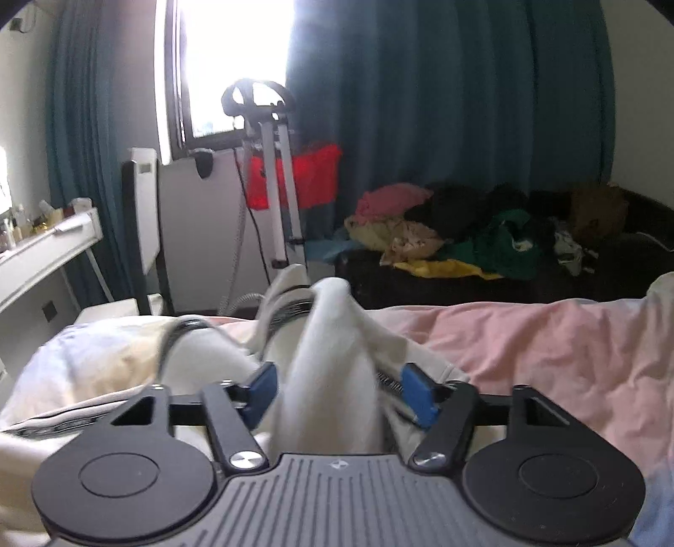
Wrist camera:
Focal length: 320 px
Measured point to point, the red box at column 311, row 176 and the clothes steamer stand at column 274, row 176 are 15.8 cm apart.
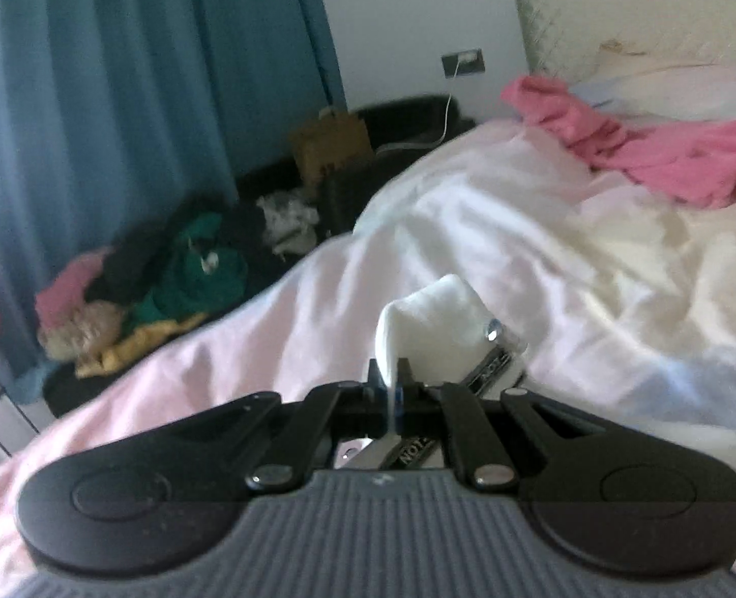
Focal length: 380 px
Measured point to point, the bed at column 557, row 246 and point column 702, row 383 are 19.1 cm apart.
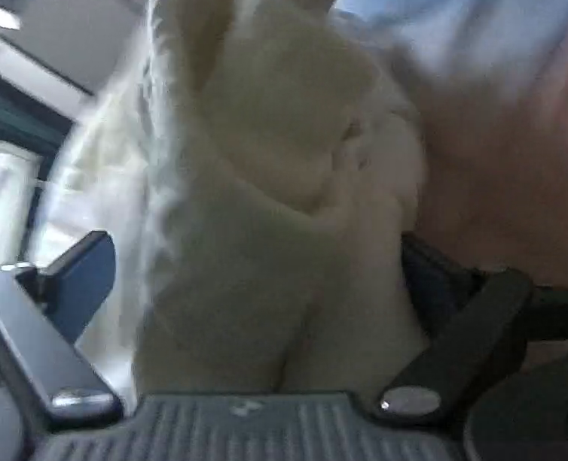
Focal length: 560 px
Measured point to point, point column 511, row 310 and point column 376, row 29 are 24.1 cm apart.
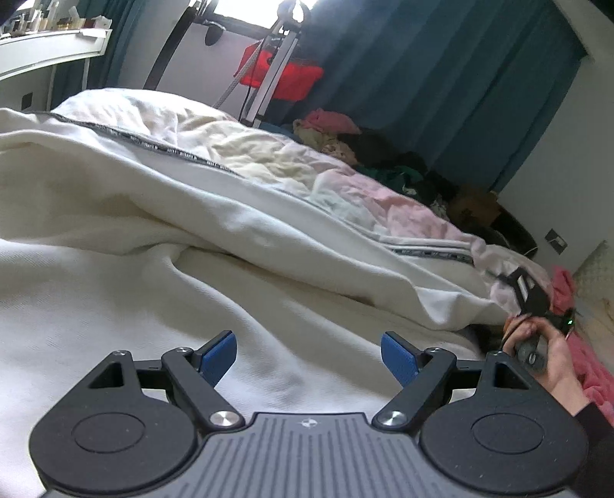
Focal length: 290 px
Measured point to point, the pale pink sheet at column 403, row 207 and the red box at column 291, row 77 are 79.3 cm apart.
